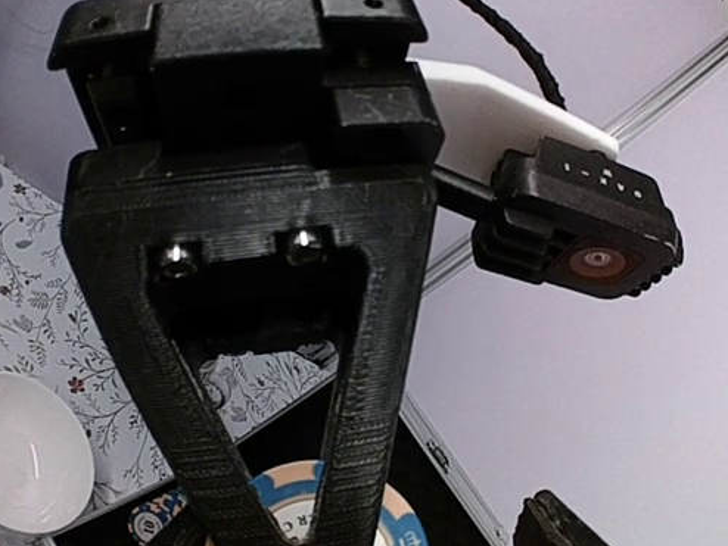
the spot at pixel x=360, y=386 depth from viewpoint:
3.0 inches.
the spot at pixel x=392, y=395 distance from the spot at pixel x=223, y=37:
2.4 inches.
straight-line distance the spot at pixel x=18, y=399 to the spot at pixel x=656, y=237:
15.6 inches.
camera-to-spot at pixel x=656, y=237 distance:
4.2 inches.
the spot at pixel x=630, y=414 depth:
20.8 inches.
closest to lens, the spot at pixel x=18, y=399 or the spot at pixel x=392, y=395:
The spot at pixel x=392, y=395.
